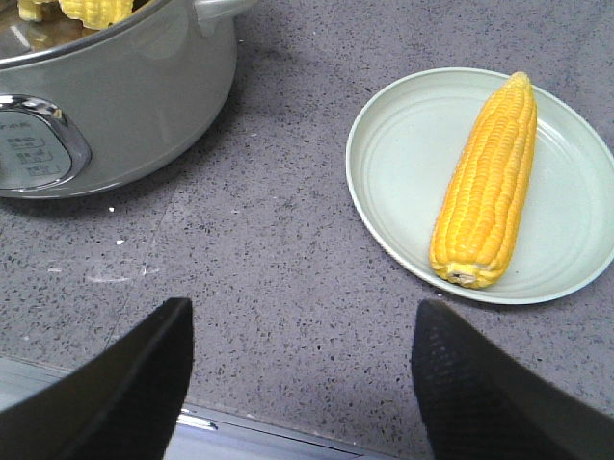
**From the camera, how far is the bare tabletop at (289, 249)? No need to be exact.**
approximately 33 centimeters

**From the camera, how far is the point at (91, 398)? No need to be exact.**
approximately 7 centimeters

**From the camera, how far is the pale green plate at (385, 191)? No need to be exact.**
approximately 35 centimeters

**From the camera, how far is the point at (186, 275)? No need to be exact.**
approximately 32 centimeters

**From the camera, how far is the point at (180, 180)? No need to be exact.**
approximately 35 centimeters

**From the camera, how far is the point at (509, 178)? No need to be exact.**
approximately 30 centimeters

